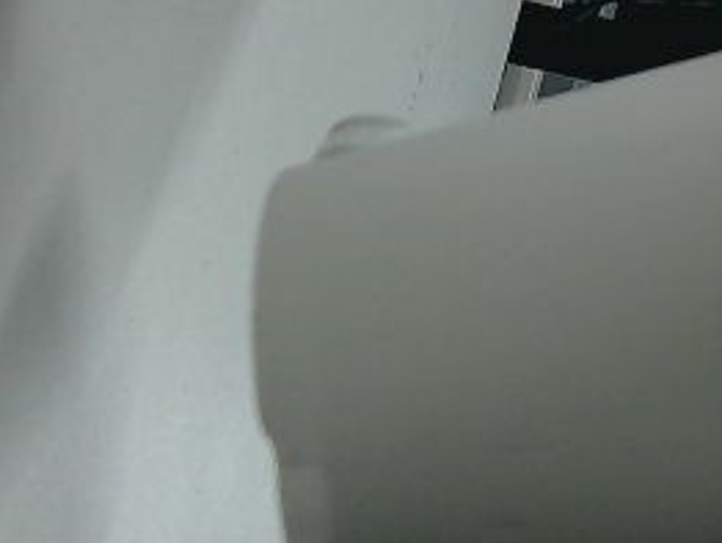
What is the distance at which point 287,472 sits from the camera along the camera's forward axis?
11.4 cm

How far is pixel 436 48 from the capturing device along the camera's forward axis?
391 millimetres

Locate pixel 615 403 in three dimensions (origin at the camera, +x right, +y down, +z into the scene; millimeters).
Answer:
(20, 11, 101)

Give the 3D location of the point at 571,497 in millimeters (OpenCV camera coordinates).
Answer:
(17, 18, 104)

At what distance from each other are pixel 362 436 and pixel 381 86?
24.1 centimetres

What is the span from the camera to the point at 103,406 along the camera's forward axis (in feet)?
0.74

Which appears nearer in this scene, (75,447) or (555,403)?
(555,403)

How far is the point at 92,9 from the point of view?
186mm

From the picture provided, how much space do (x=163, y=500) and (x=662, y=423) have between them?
0.590ft

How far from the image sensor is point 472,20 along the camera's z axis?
16.89 inches

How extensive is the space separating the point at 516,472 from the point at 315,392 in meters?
0.02

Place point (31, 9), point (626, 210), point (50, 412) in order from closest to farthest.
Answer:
point (626, 210) → point (31, 9) → point (50, 412)

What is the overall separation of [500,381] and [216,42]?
0.463ft

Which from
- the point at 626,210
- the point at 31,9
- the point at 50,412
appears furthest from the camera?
the point at 50,412

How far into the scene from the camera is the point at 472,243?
0.357ft

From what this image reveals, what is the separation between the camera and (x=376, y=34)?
325mm

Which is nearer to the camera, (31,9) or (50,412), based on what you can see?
(31,9)

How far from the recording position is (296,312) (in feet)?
0.38

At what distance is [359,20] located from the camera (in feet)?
1.02

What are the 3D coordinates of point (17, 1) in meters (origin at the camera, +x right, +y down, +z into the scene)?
(-0.043, -0.034, 0.168)
